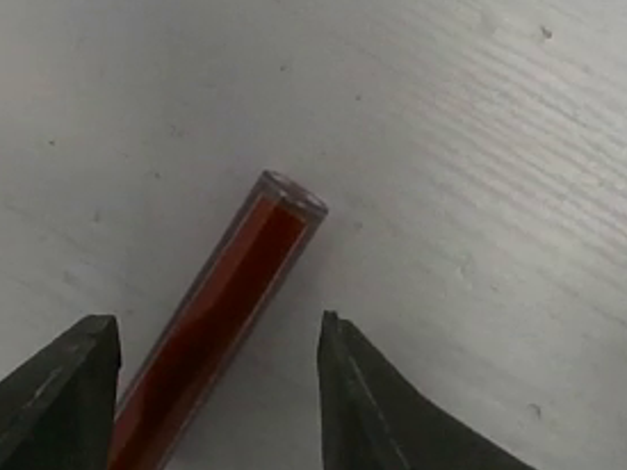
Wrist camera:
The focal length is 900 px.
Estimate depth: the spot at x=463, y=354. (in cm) 15.8
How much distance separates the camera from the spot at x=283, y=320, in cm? 15.7
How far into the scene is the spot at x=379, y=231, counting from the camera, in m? 0.154
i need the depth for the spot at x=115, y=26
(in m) 0.148
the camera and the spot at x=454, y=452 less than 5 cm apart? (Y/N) N
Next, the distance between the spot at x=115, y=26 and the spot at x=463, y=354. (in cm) 8.2
